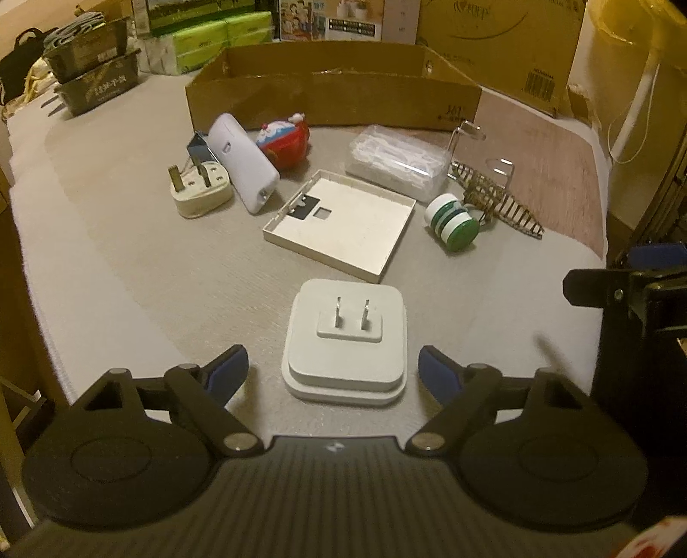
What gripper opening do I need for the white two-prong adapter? Approximately 59 millimetres
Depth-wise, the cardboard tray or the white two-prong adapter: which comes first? The white two-prong adapter
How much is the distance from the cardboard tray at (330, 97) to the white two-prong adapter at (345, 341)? Approximately 269 millimetres
